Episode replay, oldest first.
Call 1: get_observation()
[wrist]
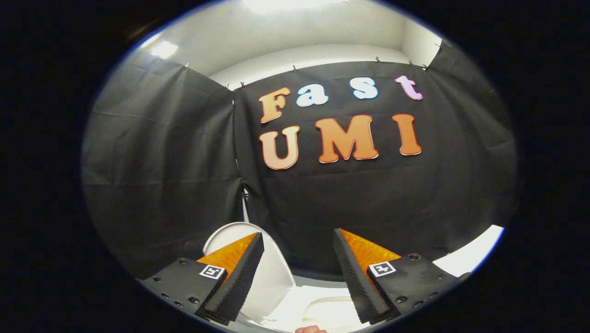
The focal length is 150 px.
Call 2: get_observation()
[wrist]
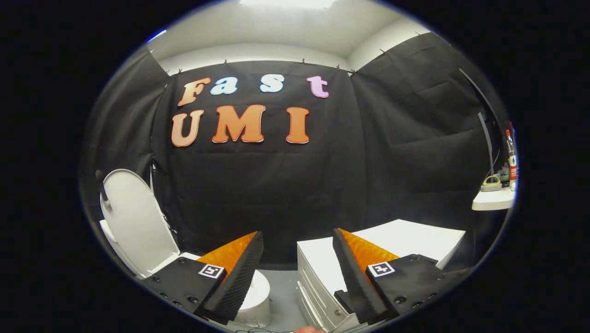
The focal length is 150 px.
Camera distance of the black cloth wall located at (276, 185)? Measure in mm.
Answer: 1050 millimetres
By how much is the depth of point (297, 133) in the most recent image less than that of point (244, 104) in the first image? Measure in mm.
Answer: 195 millimetres
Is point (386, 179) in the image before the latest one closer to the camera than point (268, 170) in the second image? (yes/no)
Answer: Yes
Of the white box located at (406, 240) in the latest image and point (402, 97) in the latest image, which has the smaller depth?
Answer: The white box located at (406, 240) in the latest image
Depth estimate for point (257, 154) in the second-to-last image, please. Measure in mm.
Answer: 1216 millimetres
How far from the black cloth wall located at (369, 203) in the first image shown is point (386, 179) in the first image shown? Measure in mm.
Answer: 207 millimetres
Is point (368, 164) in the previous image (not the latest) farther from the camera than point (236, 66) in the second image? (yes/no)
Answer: No
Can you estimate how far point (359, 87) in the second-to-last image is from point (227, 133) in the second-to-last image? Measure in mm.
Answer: 1161 millimetres
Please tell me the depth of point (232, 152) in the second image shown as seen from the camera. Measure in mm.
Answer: 997 millimetres
